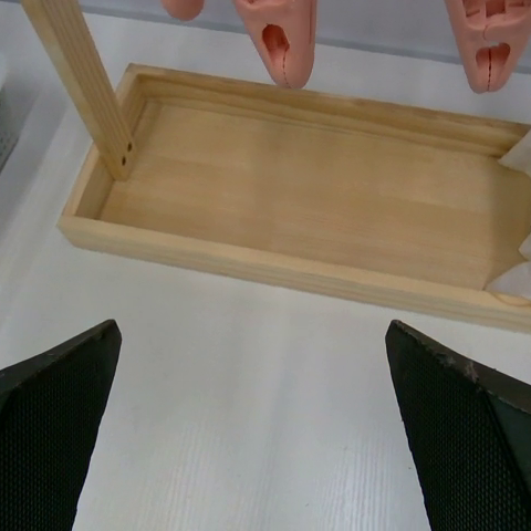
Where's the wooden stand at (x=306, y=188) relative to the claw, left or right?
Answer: My answer: right.
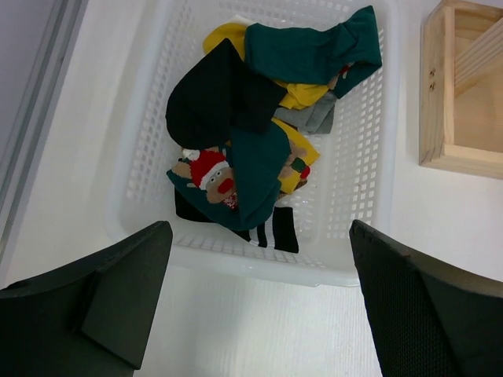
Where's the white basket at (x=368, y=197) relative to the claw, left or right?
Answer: My answer: right.
